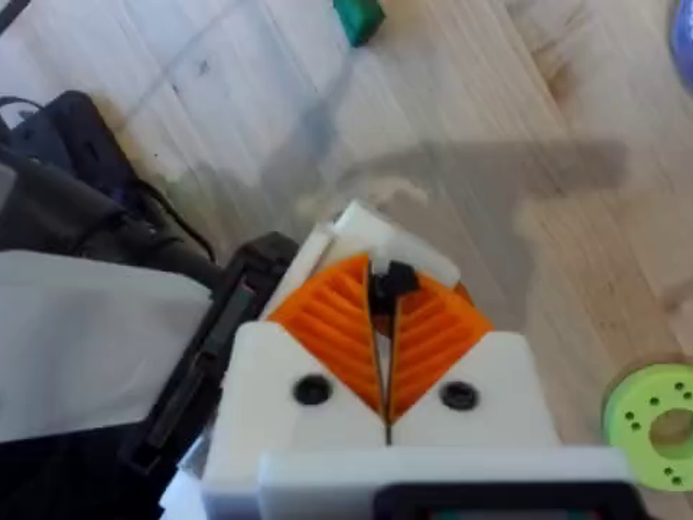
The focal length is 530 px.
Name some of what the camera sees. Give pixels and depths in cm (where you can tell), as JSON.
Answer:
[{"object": "white holder", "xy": [371, 230], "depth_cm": 20.8}, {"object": "small green block", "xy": [357, 18]}, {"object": "screw", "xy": [394, 279]}]

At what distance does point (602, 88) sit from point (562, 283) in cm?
13.4

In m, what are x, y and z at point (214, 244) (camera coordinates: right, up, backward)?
(-0.099, 0.012, -0.404)

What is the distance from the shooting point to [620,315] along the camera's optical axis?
14.25 inches

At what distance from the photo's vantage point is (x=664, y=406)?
34.9cm

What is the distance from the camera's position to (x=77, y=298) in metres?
0.17

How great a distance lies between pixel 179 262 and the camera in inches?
8.64

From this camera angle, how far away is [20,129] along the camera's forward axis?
0.40 meters

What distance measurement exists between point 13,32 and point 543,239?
416 mm

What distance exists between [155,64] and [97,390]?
0.28m

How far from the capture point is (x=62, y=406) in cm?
17.4

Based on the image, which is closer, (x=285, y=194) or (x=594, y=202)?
(x=594, y=202)

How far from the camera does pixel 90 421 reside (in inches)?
7.27

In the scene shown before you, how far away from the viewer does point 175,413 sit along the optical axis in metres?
0.21

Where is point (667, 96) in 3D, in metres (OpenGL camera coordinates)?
(0.210, 0.107, -0.332)

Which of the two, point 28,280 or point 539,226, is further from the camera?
point 539,226

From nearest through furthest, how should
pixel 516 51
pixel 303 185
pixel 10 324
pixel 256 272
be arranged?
pixel 10 324 < pixel 256 272 < pixel 516 51 < pixel 303 185

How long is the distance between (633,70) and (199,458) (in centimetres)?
34.0
